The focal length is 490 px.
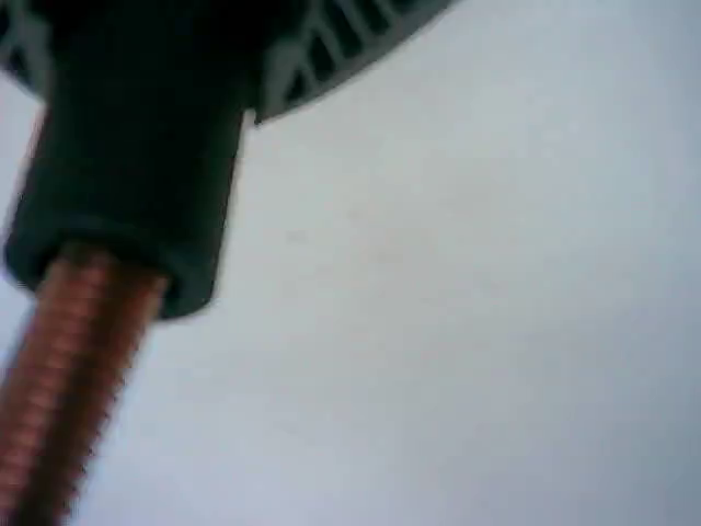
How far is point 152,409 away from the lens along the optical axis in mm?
202

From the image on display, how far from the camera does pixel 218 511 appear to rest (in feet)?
0.60

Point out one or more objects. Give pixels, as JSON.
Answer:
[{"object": "black sleeve", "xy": [133, 164]}]
